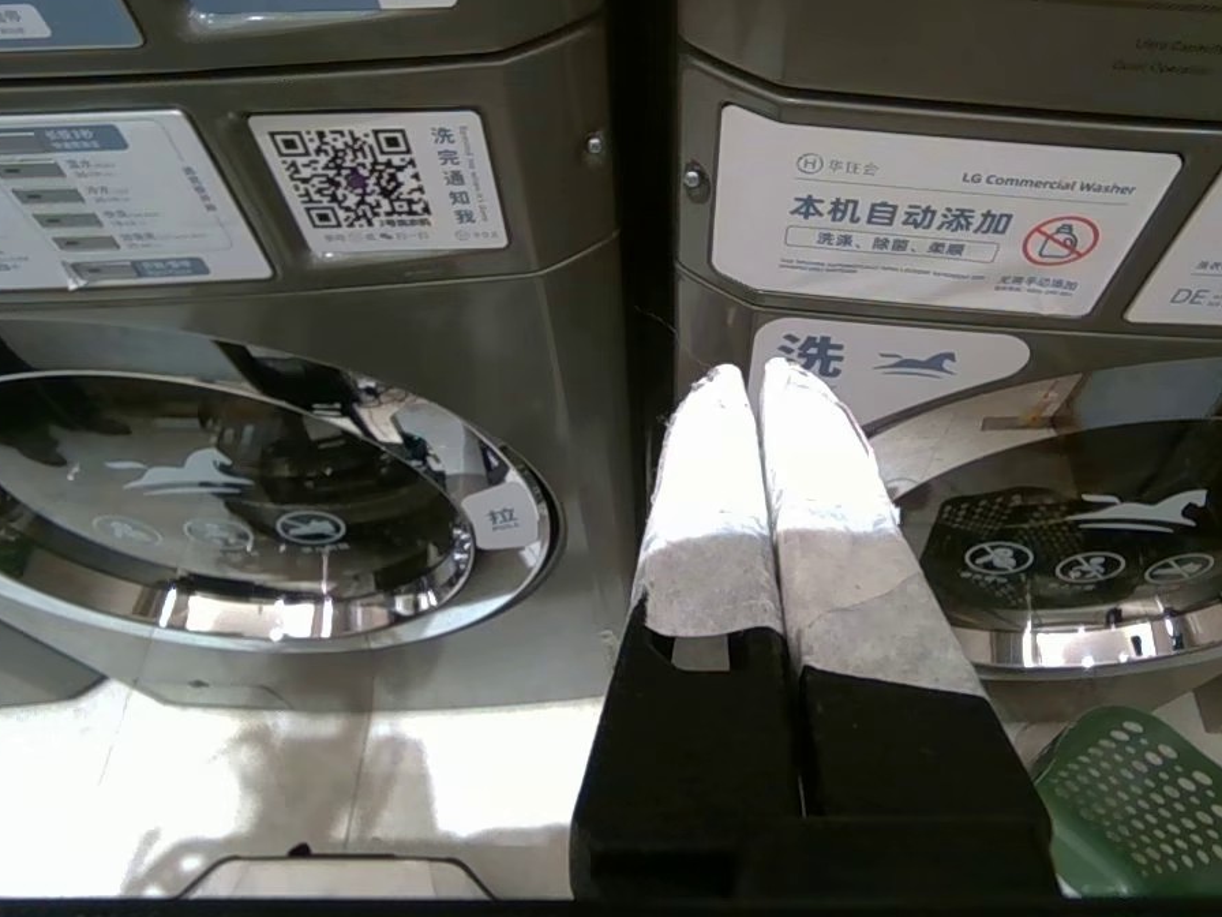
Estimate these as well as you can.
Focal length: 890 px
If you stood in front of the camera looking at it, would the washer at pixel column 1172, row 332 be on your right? no
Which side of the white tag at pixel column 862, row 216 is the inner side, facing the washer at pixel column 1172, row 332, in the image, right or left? right
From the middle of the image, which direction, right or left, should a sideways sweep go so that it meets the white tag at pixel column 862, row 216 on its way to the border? right
